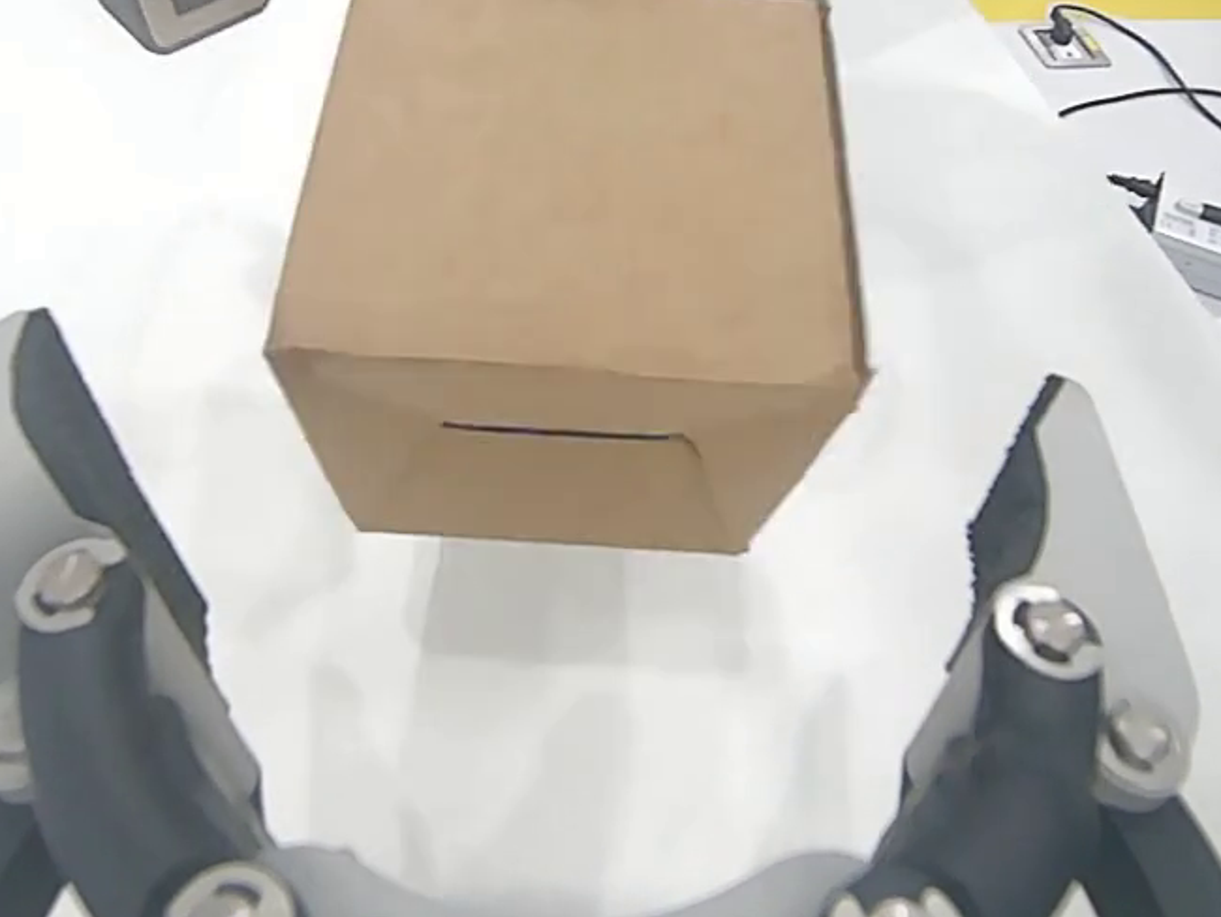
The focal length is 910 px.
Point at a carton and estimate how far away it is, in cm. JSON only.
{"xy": [571, 213], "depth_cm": 12.7}
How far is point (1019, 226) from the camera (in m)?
0.35
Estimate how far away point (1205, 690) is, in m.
0.23
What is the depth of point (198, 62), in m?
0.39
